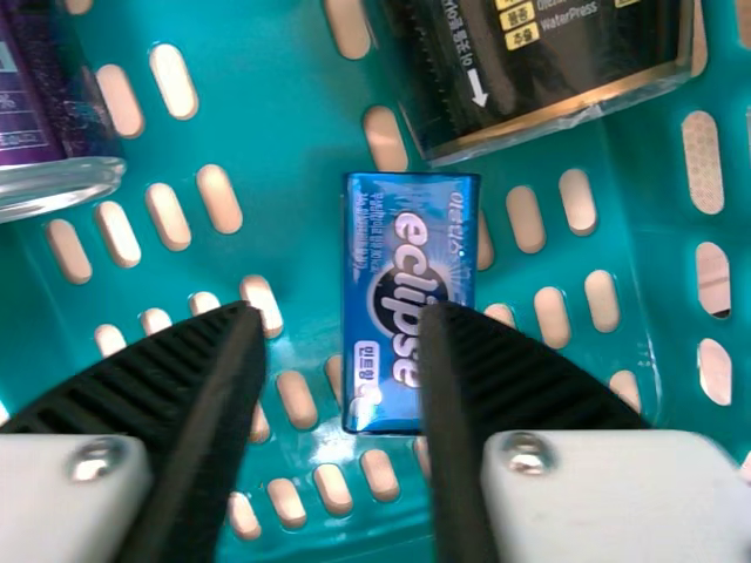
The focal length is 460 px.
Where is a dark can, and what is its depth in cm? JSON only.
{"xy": [494, 73], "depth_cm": 8.5}
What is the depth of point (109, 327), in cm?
15.6
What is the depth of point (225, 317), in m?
0.117
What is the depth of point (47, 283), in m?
0.152
